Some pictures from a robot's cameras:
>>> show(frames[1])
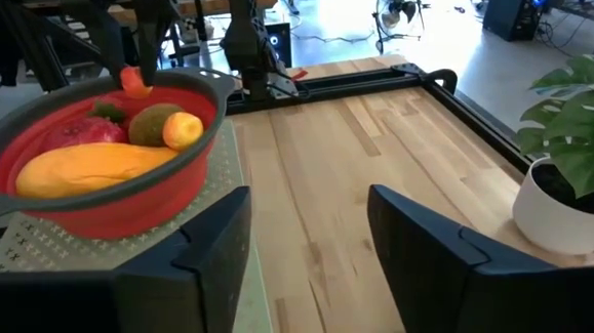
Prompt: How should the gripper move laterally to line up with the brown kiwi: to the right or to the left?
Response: left

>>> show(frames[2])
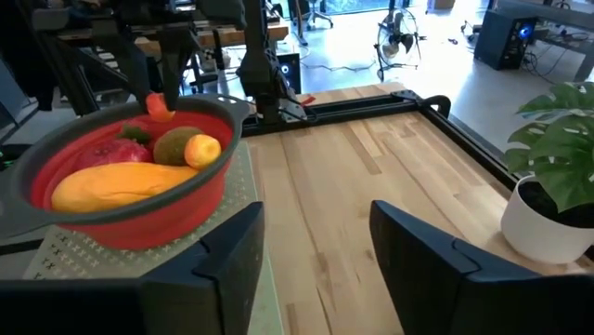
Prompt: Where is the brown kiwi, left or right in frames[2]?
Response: left

